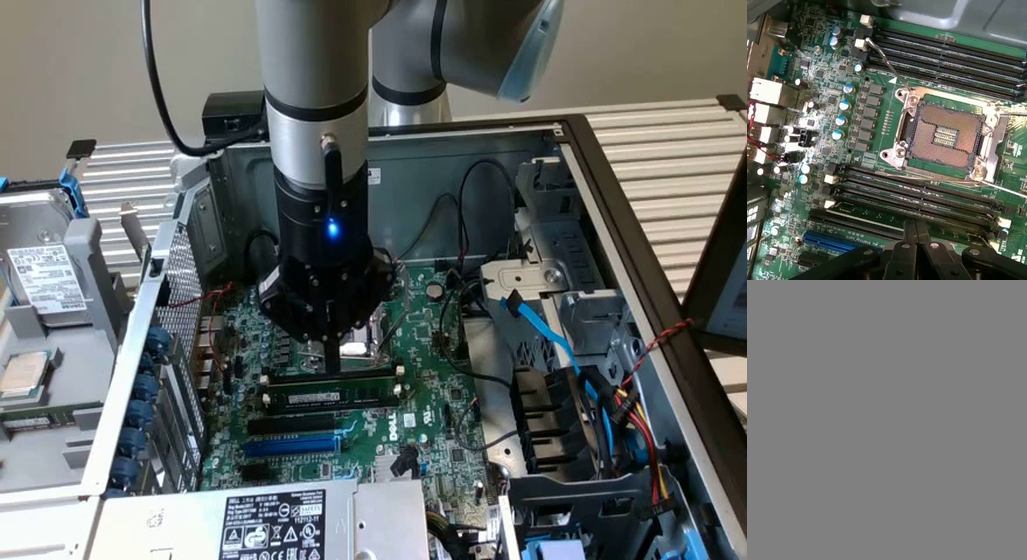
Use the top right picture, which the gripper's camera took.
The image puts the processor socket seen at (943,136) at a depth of 20 centimeters.
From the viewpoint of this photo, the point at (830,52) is 21 centimeters away.
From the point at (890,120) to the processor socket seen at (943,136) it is 5 centimeters.
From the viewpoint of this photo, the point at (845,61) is 21 centimeters away.
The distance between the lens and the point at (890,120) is 21 centimeters.
